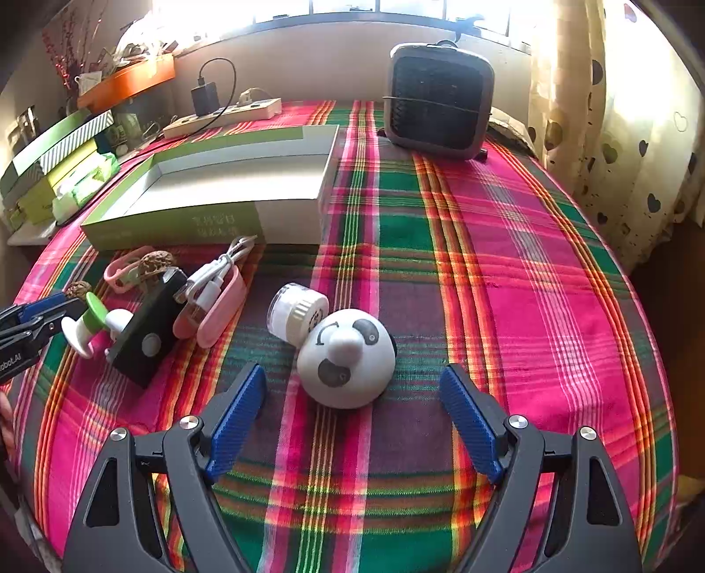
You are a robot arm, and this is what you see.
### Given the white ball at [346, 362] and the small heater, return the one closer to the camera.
the white ball

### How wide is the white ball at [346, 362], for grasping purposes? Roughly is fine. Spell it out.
four centimetres

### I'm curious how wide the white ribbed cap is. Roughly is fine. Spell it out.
two centimetres

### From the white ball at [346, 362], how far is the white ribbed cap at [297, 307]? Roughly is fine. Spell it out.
three centimetres

